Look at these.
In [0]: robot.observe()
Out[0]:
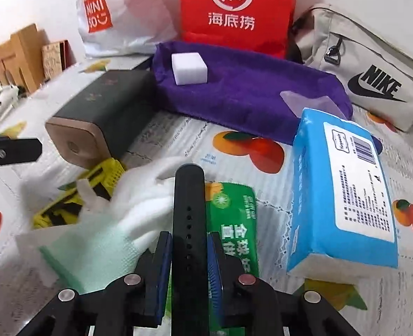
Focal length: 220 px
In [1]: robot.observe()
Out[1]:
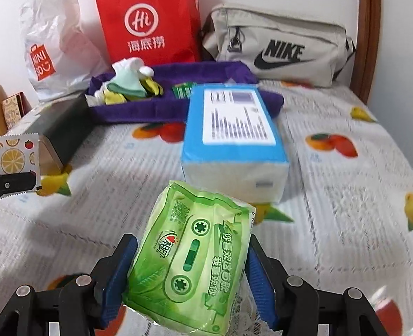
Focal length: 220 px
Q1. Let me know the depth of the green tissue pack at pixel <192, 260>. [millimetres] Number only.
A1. 90

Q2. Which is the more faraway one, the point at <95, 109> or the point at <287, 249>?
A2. point at <95, 109>

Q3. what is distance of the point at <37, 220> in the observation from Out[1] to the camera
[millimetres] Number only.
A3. 190

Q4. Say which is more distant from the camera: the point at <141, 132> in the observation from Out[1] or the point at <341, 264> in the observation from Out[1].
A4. point at <141, 132> in the observation from Out[1]

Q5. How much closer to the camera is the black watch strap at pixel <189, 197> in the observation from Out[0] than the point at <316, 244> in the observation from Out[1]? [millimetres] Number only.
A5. 26

